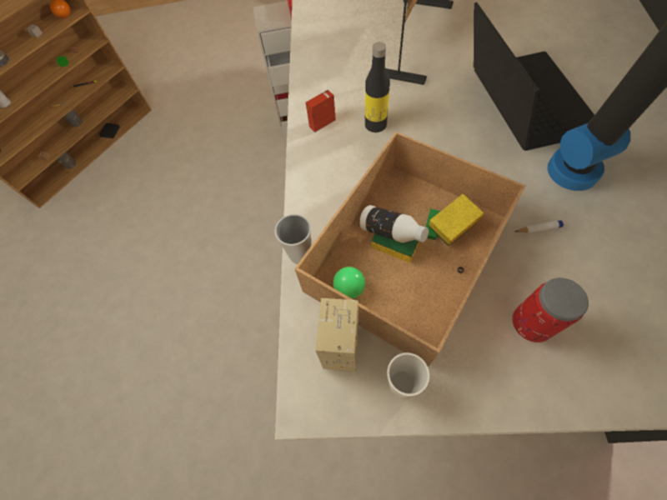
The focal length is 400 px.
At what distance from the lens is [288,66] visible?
1.921 m

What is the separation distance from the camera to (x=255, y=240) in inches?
79.62

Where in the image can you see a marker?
[541, 227]

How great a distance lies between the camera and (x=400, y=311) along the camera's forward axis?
824 millimetres

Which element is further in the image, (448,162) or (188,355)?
(188,355)

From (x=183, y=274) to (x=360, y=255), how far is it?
52.83 inches

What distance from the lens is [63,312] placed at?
1.904 m

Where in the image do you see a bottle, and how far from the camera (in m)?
(377, 91), 0.938 m

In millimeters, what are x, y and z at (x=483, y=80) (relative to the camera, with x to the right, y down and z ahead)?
(415, -471, 1100)

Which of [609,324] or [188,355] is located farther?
[188,355]

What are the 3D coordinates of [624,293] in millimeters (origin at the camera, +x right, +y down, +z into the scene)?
(599, 90, 815)

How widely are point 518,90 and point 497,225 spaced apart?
310 mm

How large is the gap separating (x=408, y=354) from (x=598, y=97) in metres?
0.918

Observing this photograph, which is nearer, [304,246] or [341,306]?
[341,306]

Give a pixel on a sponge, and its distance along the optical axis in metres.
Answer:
[455, 219], 0.860 metres

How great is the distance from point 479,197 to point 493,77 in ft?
1.151

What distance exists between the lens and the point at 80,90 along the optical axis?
214.9 centimetres

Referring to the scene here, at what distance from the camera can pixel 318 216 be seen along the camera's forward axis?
0.947m

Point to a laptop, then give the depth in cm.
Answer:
(521, 91), 88.4 cm

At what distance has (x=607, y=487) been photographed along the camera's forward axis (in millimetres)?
1448

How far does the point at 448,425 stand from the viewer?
722 mm
